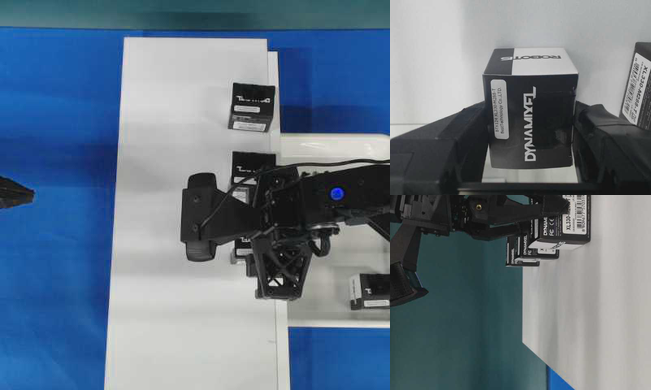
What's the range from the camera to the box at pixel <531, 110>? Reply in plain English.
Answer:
In this image, the depth of the box at pixel <531, 110> is roughly 13.1 cm.
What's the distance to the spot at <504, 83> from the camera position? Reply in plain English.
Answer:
The camera is separated from the spot at <504, 83> by 12.5 cm.
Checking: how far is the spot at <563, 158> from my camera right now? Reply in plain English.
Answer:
Measured from the camera, the spot at <563, 158> is 14.5 cm away.
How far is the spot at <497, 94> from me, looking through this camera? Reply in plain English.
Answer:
The spot at <497, 94> has a depth from the camera of 12.8 cm.
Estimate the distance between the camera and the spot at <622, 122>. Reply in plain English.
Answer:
The estimated depth of the spot at <622, 122> from the camera is 10.8 cm.
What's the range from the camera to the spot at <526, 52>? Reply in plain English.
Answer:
The spot at <526, 52> lies at roughly 15.7 cm from the camera.
